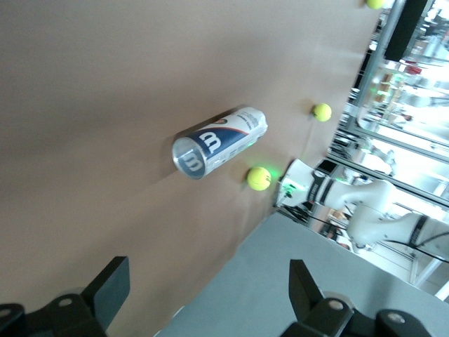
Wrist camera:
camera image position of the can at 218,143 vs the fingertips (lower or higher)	Higher.
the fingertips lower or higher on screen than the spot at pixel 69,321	Higher.
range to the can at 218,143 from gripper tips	12 inches.
